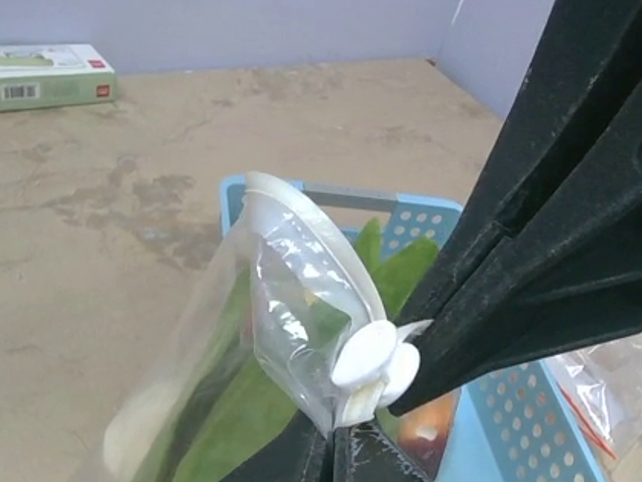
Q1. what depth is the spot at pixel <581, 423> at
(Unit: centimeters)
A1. 45 centimeters

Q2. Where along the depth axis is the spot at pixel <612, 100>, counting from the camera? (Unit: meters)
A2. 0.12 meters

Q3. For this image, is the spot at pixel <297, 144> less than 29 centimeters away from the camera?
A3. no

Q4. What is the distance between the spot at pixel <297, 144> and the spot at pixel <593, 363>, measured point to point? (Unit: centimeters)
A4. 38 centimeters

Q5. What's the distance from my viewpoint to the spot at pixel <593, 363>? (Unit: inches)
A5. 20 inches

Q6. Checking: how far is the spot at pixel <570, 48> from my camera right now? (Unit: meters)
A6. 0.12 meters

